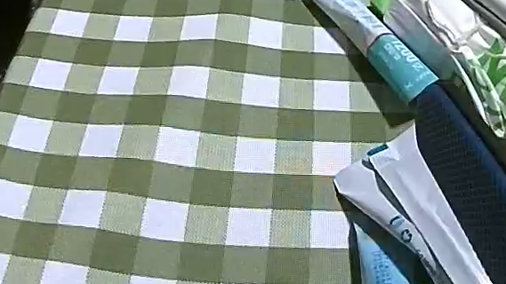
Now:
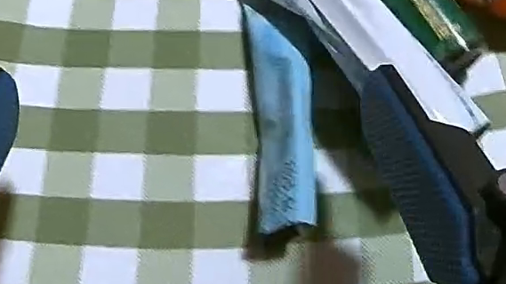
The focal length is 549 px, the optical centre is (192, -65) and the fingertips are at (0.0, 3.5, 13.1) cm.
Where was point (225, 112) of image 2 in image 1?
out of view
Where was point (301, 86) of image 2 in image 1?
out of view
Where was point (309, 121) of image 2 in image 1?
out of view
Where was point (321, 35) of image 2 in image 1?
[431, 272]
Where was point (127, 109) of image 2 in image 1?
out of view
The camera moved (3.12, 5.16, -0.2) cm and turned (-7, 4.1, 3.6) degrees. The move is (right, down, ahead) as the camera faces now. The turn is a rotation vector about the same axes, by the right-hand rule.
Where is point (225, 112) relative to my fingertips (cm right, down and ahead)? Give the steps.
In image 1: out of view, so can't triangulate
Depth ≈ 15.5 cm
Right of the camera ≈ 1.0 cm
Down from the camera ≈ 5.2 cm
Offset = (right, down, depth) - fingertips = (1.0, 5.2, 15.5) - (0.0, 3.5, 13.1) = (1.0, 1.7, 2.4) cm
Between the fingers? no
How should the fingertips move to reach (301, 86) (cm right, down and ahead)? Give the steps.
In image 1: out of view, so can't triangulate
Depth ≈ 14.9 cm
Right of the camera ≈ 3.1 cm
Down from the camera ≈ 4.3 cm
Offset = (right, down, depth) - fingertips = (3.1, 4.3, 14.9) - (0.0, 3.5, 13.1) = (3.1, 0.8, 1.8) cm
Between the fingers? no
